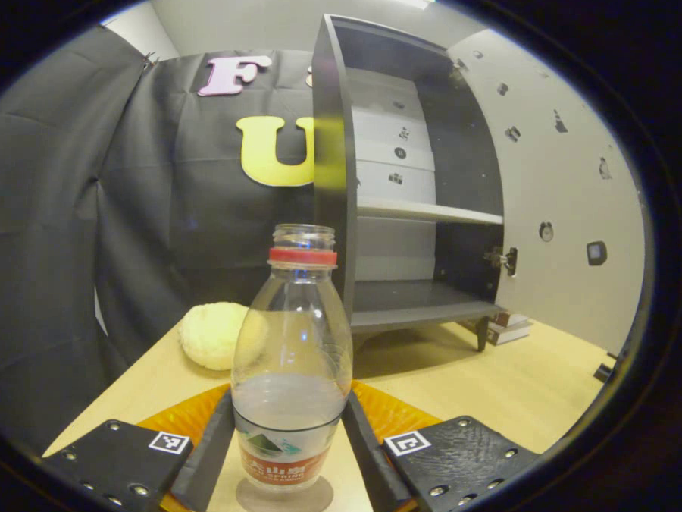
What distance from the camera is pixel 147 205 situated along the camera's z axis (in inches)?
22.49

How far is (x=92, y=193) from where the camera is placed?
454 millimetres

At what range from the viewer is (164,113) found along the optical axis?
56.3cm

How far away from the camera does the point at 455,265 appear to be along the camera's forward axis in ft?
2.07

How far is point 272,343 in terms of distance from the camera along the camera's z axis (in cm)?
9.5

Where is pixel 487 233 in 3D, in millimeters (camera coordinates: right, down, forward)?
(357, -64, 504)

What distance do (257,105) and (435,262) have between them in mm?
864

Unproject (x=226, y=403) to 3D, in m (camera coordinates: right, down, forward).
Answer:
(-0.057, 0.091, 0.098)

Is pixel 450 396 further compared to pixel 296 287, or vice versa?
pixel 450 396

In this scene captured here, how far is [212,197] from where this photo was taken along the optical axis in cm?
64.4

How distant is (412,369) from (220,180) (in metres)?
0.78

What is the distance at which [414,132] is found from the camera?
690 millimetres

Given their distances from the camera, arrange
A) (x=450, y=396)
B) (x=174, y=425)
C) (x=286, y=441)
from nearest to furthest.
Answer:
(x=174, y=425)
(x=286, y=441)
(x=450, y=396)

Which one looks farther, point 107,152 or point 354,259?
point 107,152

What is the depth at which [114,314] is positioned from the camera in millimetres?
537

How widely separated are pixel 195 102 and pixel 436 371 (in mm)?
1189

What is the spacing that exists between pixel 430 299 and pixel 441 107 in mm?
655

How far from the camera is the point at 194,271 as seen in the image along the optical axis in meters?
0.65

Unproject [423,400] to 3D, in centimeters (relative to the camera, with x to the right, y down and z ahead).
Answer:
(16.3, 27.9, 33.8)

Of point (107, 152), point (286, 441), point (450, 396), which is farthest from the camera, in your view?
point (107, 152)

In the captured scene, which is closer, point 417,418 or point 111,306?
point 417,418

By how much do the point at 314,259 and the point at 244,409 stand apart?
0.09 metres

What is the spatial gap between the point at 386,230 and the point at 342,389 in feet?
1.90
